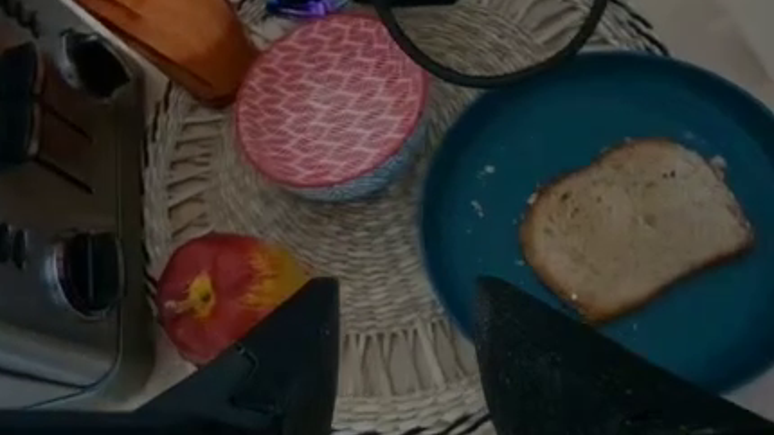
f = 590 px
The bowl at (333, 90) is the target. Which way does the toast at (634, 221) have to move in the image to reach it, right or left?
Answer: Left.
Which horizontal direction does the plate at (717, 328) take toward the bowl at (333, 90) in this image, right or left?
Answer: Left.
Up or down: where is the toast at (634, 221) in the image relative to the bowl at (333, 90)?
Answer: Down.
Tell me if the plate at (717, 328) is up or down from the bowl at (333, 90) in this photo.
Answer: Down.
